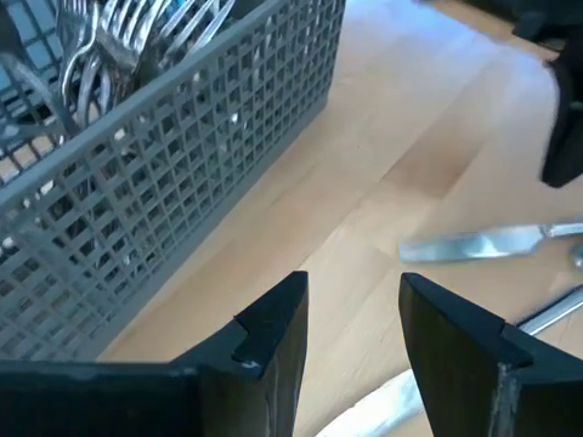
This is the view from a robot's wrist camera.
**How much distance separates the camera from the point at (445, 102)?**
approx. 363 mm

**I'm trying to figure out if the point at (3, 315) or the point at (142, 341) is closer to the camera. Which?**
the point at (3, 315)

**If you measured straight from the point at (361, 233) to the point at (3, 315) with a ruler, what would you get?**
approx. 205 mm

